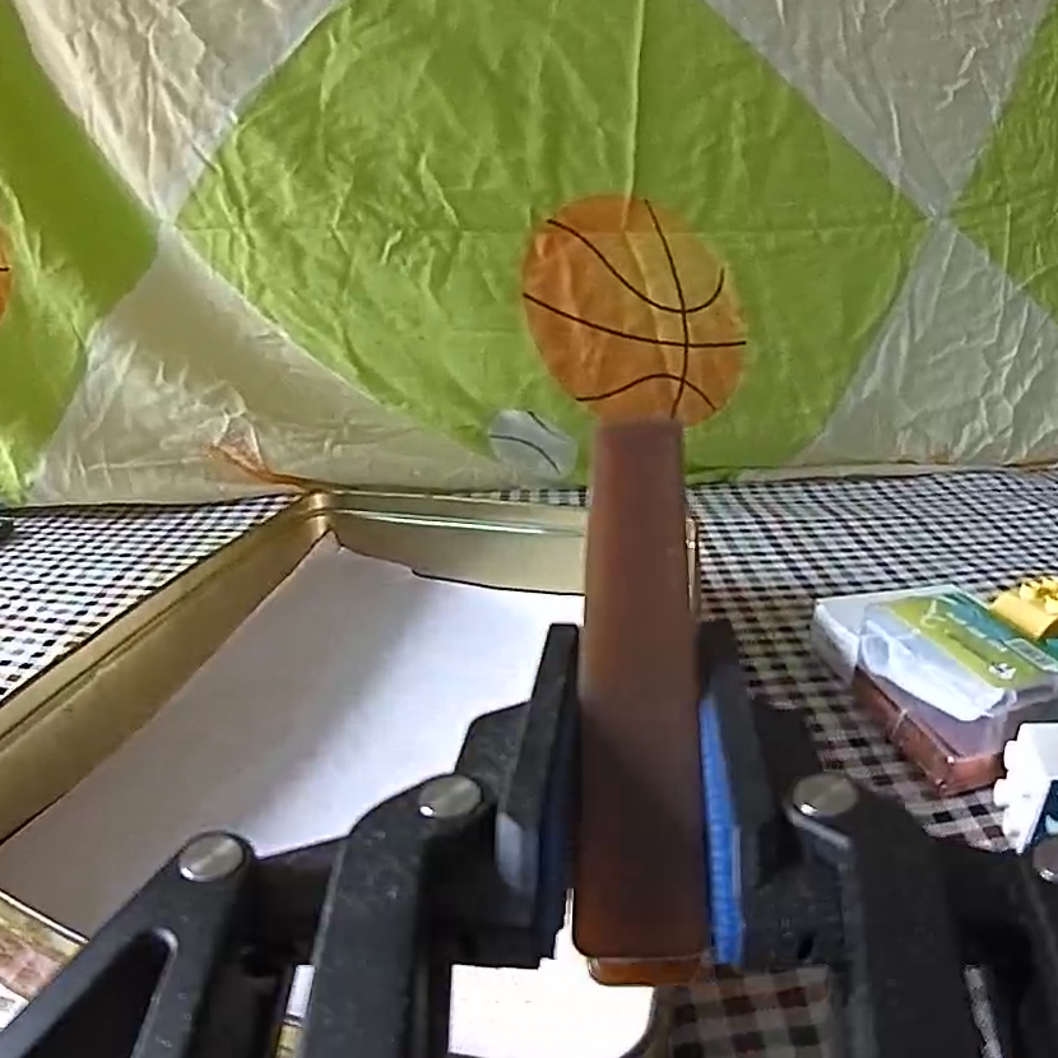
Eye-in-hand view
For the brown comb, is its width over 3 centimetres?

No.

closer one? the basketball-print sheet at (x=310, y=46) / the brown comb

The brown comb.

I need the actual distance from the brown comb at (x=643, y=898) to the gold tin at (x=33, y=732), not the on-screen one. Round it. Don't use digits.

Twenty-one centimetres.

